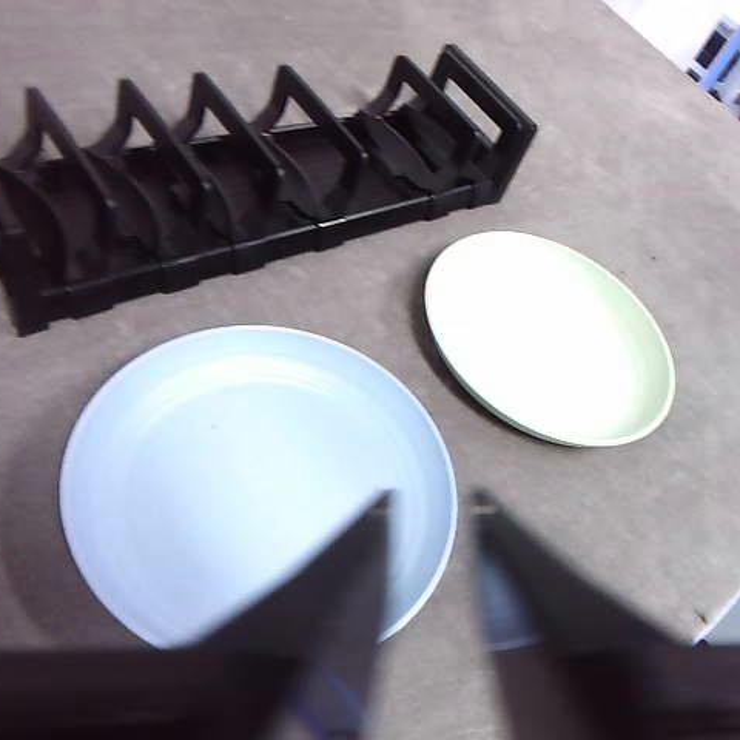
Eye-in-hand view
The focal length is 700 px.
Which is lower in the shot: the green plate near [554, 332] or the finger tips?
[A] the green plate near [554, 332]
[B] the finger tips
B

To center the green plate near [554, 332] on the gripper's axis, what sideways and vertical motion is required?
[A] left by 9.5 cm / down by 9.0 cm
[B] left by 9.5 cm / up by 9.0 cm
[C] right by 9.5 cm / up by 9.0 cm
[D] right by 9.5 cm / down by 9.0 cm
D

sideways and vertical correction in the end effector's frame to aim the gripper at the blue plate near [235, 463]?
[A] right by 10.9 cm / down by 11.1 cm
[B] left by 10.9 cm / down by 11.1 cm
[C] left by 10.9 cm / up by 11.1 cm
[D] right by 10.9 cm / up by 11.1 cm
B

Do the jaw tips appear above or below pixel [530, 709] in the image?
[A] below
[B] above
B

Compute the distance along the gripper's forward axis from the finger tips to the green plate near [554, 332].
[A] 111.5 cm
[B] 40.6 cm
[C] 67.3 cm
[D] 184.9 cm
B

